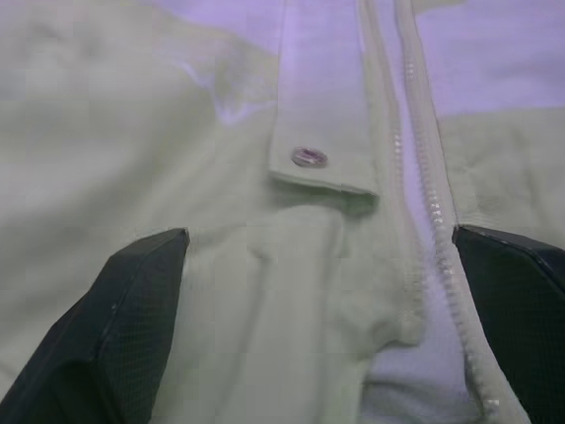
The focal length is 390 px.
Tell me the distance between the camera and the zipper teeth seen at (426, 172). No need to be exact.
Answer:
about 133mm
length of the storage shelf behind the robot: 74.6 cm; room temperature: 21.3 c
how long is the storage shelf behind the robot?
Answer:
the storage shelf is 74.6 cm long.
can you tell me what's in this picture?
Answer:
it's a close-up of a pale greenish garment with an open zipper and a buttoned flap, with two dark gripper fingers at the bottom corners.
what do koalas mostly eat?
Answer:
koalas mostly eat eucalyptus leaves.
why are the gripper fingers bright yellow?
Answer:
they're not yellow, they're dark, nearly black.
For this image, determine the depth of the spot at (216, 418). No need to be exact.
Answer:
about 81mm
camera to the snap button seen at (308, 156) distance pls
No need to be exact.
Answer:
about 133mm
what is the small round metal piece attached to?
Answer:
it's on the end of a fabric flap on the garment.
